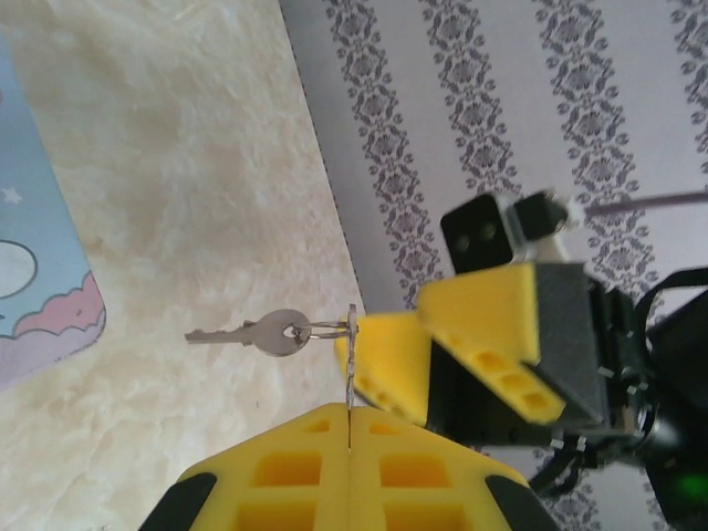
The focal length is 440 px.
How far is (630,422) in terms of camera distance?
0.536 ft

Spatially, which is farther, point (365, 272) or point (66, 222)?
point (365, 272)

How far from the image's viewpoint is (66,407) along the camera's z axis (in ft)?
0.720

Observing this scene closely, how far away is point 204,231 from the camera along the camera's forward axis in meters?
0.345

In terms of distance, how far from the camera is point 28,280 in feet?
0.474

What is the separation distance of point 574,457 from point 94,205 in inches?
11.45

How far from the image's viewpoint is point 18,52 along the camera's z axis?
0.776 ft

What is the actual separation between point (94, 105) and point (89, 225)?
82 millimetres

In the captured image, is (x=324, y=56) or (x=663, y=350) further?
(x=324, y=56)

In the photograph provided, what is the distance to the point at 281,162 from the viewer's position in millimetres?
491

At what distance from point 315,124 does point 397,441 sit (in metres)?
0.657

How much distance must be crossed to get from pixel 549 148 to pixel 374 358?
496 millimetres

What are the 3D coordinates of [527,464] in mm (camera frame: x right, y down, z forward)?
(272, 293, 649)

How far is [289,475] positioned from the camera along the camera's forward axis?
72 mm

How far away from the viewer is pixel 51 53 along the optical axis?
25.5 centimetres

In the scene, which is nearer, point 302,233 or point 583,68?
point 302,233

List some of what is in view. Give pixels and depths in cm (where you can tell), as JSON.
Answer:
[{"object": "thin key ring", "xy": [321, 335]}, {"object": "table", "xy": [188, 166], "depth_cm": 34.5}]

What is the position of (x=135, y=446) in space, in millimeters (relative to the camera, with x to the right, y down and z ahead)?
(-122, 102, 249)
